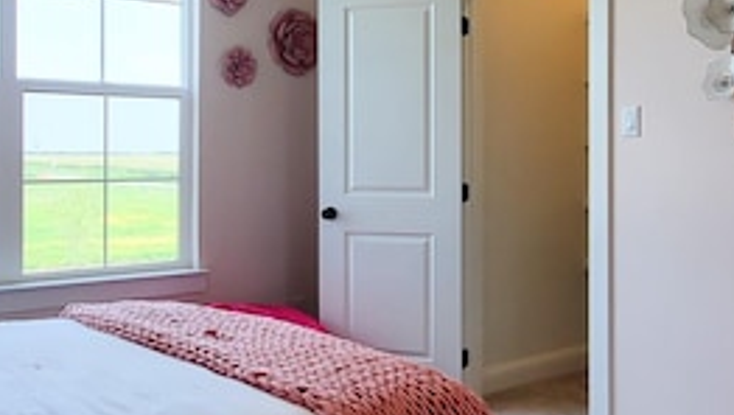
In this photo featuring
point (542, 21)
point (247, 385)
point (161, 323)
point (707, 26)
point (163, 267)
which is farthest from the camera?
point (542, 21)

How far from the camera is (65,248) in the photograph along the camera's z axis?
11.4ft

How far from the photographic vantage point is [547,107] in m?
4.68

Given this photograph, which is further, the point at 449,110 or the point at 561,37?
the point at 561,37

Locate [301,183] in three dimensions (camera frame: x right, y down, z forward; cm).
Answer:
(-36, -13, 434)

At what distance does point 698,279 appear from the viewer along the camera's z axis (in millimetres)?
3286

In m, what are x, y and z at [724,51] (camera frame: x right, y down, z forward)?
(1.20, -0.55, 3.15)

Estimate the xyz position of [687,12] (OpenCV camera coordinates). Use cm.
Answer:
(109, -69, 316)

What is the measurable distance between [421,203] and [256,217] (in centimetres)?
82

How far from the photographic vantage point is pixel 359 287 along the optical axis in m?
4.04

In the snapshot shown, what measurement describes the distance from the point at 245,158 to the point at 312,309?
91cm

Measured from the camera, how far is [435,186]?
155 inches

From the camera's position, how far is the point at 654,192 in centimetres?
338

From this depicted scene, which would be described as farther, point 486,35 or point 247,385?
point 486,35

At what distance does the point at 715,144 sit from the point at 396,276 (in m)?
1.44

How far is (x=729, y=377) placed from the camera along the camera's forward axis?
323cm

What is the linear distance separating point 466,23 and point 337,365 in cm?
243

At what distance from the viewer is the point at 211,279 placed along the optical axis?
395 centimetres

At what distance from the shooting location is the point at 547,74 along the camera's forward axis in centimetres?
466

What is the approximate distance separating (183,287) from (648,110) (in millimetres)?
2081

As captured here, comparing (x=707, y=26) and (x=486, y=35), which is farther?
(x=486, y=35)

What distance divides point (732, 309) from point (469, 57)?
1503mm

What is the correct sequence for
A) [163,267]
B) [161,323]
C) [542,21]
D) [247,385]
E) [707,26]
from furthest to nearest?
[542,21]
[163,267]
[707,26]
[161,323]
[247,385]
